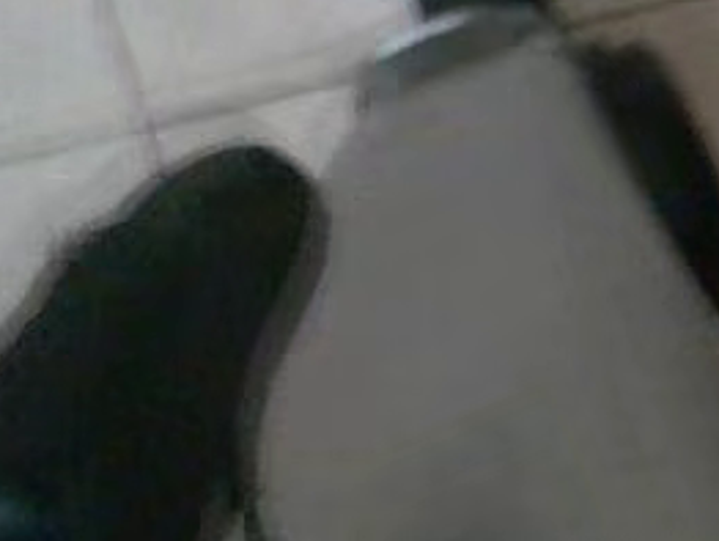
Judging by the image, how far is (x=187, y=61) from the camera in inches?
24.11

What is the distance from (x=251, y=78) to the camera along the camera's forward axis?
61.1 cm

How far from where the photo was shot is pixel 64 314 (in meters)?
0.078

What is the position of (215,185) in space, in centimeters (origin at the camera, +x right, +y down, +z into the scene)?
(-1.1, -0.7, 9.4)

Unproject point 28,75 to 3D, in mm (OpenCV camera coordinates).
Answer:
(-174, -106, 627)

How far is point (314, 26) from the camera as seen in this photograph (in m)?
0.596

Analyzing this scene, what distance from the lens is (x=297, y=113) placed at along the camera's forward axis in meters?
0.615

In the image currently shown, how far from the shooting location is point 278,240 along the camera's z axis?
0.332 feet

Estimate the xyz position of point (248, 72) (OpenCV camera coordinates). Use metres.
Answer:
(-0.059, -0.106, 0.610)

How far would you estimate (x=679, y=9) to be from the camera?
0.569 metres

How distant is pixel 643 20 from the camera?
573 millimetres

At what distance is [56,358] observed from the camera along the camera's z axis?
7.4 cm
